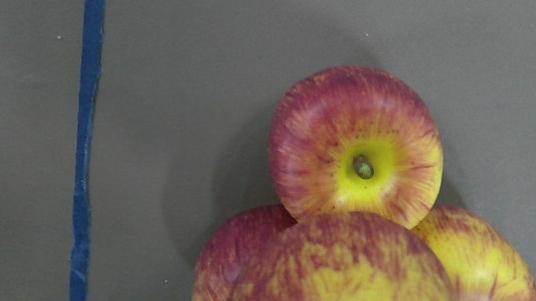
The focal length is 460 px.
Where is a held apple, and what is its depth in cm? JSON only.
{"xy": [340, 284], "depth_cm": 12.2}
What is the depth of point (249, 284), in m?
0.133
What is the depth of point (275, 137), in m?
0.174
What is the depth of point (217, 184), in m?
0.232
